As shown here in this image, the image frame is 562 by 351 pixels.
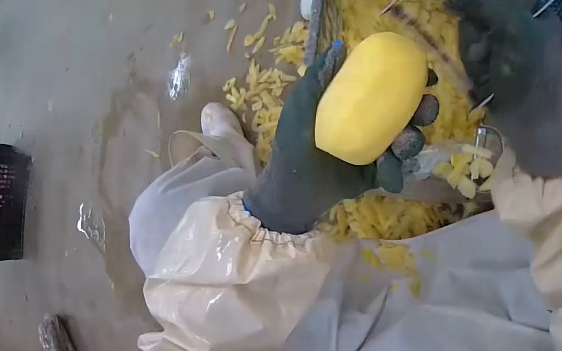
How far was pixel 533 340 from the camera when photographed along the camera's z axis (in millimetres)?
238

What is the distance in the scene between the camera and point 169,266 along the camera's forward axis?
0.27 m

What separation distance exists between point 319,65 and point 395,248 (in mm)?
416

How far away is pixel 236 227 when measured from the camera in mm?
247

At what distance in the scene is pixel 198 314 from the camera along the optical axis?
0.25 m

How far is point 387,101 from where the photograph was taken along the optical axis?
0.20 meters

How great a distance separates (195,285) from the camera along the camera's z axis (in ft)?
0.82

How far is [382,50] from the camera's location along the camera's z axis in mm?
200

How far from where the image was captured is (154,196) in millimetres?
342

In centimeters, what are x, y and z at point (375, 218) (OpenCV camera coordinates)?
(20.0, 9.2, 67.1)

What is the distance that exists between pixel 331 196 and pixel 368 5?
54.7 cm

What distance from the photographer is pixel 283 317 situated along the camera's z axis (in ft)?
0.88

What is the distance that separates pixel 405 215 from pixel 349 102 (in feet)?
1.69

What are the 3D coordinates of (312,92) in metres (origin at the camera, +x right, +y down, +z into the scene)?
(0.021, -0.059, 0.229)

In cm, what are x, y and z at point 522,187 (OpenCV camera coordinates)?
(17.2, 0.6, 18.9)
